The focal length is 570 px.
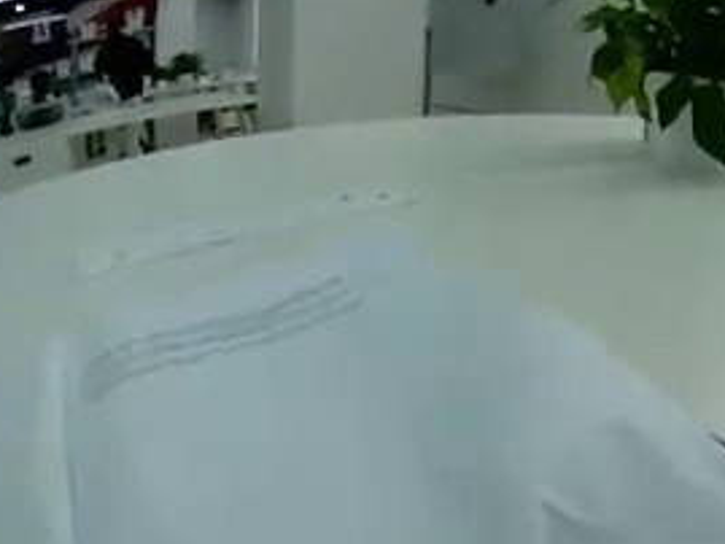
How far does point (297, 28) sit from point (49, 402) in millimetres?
2669

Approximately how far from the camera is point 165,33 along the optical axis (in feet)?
20.251

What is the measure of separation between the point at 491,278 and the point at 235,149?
0.625 metres

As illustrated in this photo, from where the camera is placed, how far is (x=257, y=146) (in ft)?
2.793

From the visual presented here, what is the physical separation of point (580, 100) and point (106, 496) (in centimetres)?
301.7

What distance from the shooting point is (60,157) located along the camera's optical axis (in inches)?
77.53

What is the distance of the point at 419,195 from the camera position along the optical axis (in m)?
0.503

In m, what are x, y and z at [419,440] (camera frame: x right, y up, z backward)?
(0.017, -0.052, -0.172)

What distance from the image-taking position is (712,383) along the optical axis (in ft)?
0.656

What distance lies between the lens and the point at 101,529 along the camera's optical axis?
144mm

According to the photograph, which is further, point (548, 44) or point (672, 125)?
point (548, 44)

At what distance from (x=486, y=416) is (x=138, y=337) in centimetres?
16.4

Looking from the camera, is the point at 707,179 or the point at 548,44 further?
the point at 548,44

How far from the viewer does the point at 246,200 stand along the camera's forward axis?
52.6 cm

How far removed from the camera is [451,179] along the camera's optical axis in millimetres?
565

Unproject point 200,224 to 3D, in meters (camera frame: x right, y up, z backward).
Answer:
(-0.136, 0.041, -0.461)

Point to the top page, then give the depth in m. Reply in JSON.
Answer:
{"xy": [470, 437], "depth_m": 0.169}

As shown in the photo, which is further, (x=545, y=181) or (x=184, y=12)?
(x=184, y=12)
